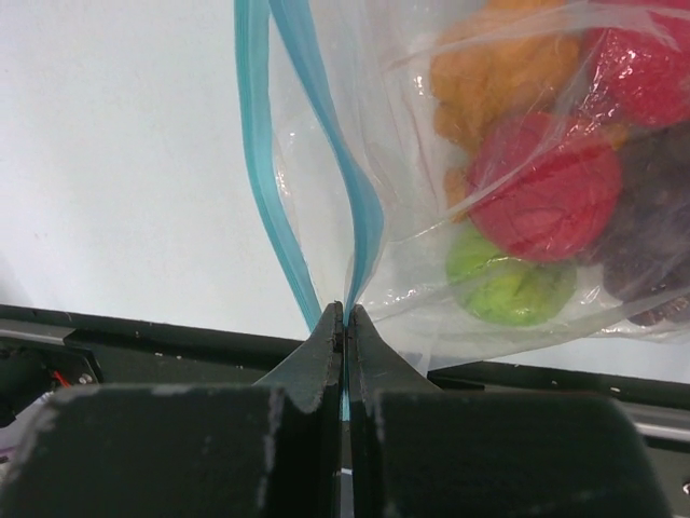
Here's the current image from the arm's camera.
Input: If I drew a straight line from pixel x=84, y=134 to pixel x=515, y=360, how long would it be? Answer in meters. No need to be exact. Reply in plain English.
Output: A string stretched from pixel x=84, y=134 to pixel x=515, y=360 would measure 0.40 m.
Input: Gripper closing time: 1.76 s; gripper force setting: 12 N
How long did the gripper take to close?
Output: The gripper took 1.76 s to close.
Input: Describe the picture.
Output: A dark gripper holds the edge of a clear zip bag containing colourful rounded items, over a white surface.
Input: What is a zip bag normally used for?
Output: Storing food or small items
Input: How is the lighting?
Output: The scene is well lit, with shiny reflections on the plastic.
